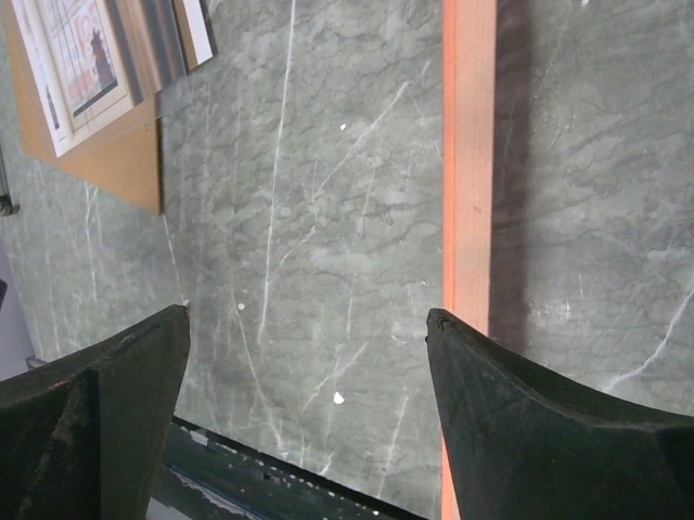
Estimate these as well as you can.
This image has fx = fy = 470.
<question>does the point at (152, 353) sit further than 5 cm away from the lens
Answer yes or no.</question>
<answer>yes</answer>
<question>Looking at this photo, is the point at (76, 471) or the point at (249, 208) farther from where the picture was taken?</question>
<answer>point at (249, 208)</answer>
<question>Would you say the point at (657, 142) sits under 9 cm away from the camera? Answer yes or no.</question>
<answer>no</answer>
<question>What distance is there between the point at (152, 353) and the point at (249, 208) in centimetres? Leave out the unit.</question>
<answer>23.0</answer>
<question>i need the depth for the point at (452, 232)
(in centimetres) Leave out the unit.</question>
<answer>22.4</answer>
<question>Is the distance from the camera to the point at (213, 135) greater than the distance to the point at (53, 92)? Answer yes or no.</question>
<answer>no</answer>
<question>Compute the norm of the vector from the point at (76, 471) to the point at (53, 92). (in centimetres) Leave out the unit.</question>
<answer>51.5</answer>
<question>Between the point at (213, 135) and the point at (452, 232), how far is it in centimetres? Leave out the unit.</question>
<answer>20.4</answer>
